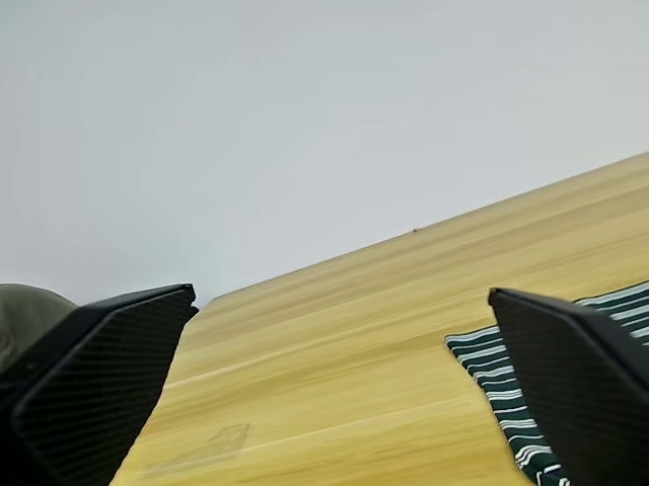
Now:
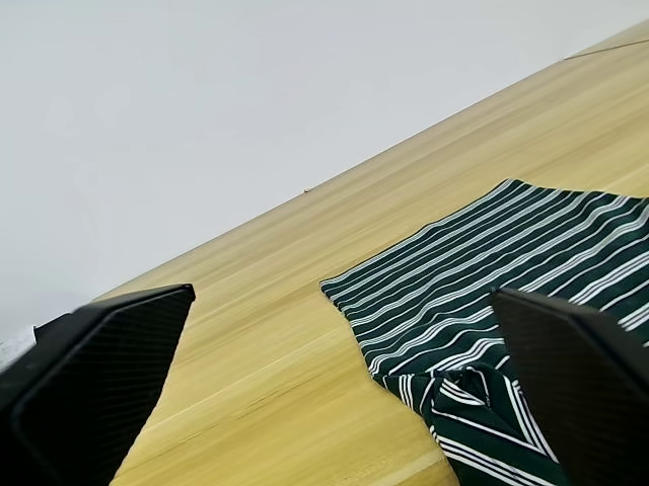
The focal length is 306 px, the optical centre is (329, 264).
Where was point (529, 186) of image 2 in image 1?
out of view
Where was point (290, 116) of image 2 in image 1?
[415, 158]
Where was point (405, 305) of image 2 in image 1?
hidden
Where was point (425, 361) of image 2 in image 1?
hidden
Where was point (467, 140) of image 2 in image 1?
[622, 202]
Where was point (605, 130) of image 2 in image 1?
out of view
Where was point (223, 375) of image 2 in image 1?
[340, 410]
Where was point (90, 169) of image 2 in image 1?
[234, 189]
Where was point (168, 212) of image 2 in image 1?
[286, 232]
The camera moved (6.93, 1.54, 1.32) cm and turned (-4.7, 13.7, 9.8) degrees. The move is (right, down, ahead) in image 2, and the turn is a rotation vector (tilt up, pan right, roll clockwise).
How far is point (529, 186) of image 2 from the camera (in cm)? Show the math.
In image 1: out of view, so can't triangulate
Depth ≈ 39.3 cm
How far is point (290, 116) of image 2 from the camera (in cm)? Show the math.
In image 1: (415, 158)
Lens distortion: small
With the camera's turn undone = (415, 158) rotated by (4.7, -13.7, -9.8) degrees = (320, 126)
Parallax in x = 320 - 290 = 30 px
Pixels from centre = 320 - 329 = -9 px
Depth = (focal length × move right - pixels from centre × move ahead) / parallax = (306 × 6.93 - (-9) × 1.32) / 30 = (2120.58 - (-11.88)) / 30 = 2132.46 / 30 = 71.1 cm
